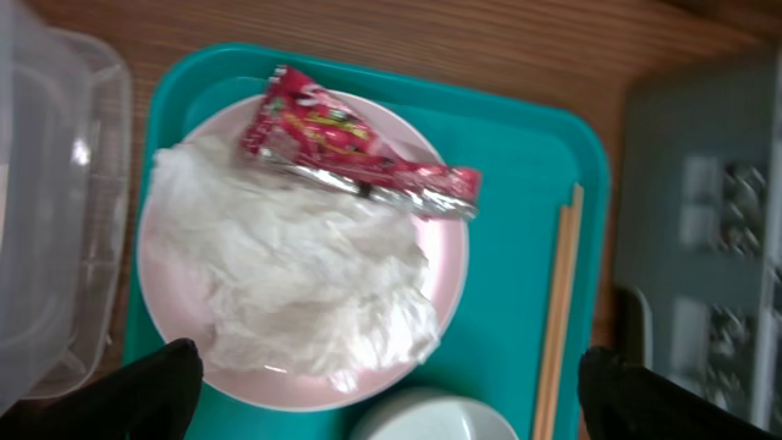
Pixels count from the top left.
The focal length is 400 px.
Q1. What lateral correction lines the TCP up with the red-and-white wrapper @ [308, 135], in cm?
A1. 4.2 cm to the left

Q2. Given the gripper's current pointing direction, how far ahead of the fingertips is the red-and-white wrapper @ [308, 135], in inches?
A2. about 5.2 in

